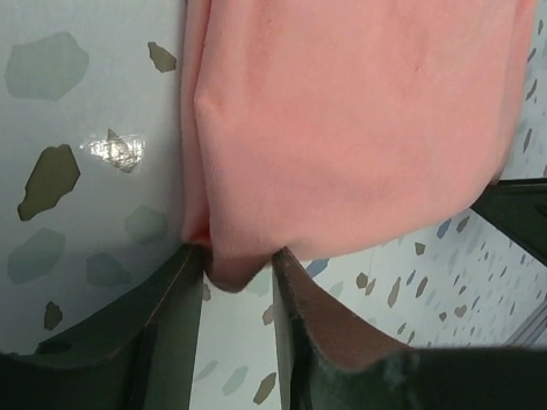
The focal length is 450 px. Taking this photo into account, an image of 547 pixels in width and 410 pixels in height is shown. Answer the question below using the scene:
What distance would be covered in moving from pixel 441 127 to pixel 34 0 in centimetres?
16.5

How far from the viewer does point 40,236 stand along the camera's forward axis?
0.371 feet

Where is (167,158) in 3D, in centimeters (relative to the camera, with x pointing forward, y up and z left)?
(13.3, 1.4, 3.1)

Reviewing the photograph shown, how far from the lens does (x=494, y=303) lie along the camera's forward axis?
46.5cm

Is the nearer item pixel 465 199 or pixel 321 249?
pixel 321 249

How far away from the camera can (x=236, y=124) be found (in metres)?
0.133

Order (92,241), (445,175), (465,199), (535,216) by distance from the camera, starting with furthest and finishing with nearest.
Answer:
(535,216), (465,199), (445,175), (92,241)

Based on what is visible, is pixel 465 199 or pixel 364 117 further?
pixel 465 199

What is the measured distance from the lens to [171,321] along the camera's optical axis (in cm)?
9.4

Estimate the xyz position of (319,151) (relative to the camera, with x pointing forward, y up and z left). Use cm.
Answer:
(15.7, 1.9, -1.6)

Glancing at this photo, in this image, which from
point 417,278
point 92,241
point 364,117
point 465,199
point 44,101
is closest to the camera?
point 44,101

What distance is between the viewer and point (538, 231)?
257mm

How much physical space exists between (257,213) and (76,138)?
0.191ft

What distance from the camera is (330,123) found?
15.8 cm

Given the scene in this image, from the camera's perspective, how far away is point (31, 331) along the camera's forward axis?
121mm

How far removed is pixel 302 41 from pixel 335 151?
0.134 feet

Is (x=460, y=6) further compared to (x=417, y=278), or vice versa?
(x=417, y=278)

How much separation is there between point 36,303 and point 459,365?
115mm

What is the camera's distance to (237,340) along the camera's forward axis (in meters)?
0.186

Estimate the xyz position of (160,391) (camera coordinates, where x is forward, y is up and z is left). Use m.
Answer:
(0.084, -0.034, 0.021)

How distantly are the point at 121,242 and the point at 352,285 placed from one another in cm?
14.2

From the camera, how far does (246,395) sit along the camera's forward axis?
0.668ft

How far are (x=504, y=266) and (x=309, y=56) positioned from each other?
389 millimetres
